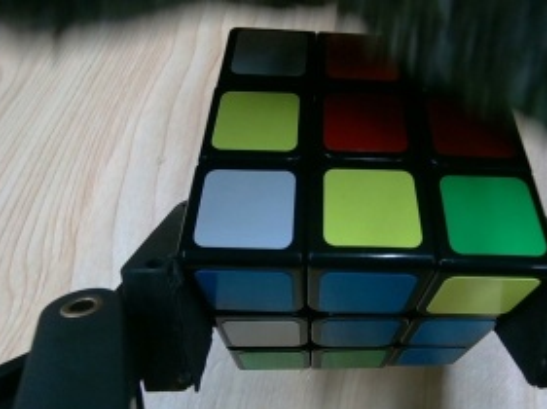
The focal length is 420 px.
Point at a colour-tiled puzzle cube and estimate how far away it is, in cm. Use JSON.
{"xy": [366, 207], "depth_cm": 7.6}
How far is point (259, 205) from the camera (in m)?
0.076
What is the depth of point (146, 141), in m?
0.194
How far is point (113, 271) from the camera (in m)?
0.163
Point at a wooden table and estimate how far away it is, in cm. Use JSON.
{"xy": [28, 176], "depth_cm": 19.2}
